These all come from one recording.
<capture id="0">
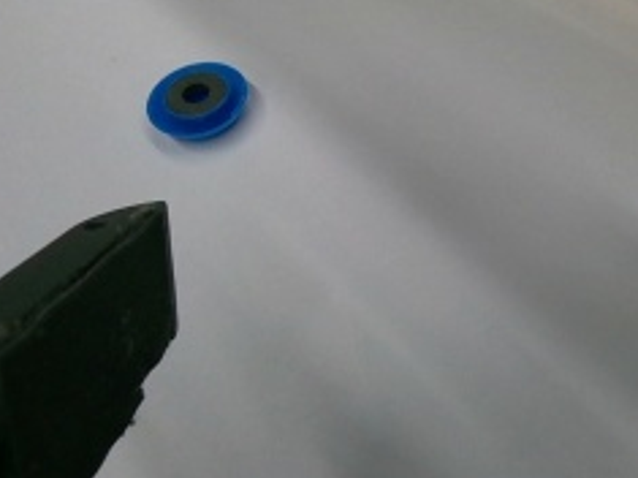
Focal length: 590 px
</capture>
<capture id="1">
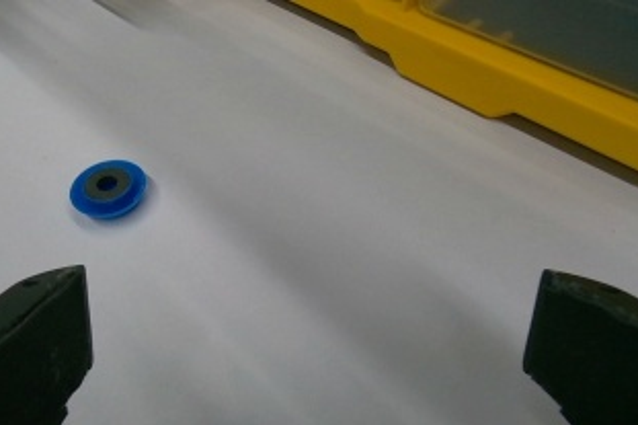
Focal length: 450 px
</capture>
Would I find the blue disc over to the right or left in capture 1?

Left.

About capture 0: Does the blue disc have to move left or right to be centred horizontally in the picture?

Right.

